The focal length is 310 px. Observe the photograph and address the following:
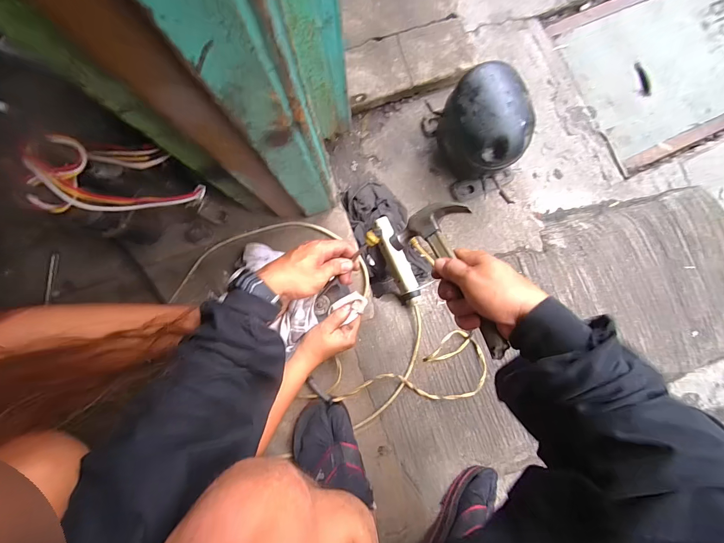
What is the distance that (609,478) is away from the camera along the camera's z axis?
0.239 m

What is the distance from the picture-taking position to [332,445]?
0.518 metres

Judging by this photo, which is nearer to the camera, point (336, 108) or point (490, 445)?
point (336, 108)

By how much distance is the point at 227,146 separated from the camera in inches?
11.56

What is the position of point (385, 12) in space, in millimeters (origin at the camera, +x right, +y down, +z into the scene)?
(50, -557, 676)

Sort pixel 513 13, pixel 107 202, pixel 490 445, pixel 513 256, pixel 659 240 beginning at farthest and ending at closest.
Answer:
pixel 513 13, pixel 659 240, pixel 513 256, pixel 490 445, pixel 107 202

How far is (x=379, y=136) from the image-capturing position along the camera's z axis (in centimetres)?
69.3

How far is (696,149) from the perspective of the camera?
93.1cm

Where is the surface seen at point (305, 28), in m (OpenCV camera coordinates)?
(-0.066, -0.286, 0.370)

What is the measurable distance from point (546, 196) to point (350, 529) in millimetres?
888

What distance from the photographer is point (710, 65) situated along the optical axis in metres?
0.986

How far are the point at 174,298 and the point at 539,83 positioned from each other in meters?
1.062

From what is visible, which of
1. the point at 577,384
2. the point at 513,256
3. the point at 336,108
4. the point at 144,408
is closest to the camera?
the point at 577,384

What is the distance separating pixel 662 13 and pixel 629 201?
684 mm

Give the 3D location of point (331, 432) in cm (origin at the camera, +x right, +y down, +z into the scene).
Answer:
(-5.1, 26.8, 52.3)

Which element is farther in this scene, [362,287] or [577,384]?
[362,287]

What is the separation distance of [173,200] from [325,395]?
1.260 feet

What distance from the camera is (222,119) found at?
24.7 cm

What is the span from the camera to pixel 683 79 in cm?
97.9

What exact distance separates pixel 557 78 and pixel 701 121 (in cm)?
50.8

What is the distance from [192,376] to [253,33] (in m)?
0.300

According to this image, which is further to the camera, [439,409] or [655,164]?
[655,164]

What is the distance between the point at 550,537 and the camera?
27.4cm
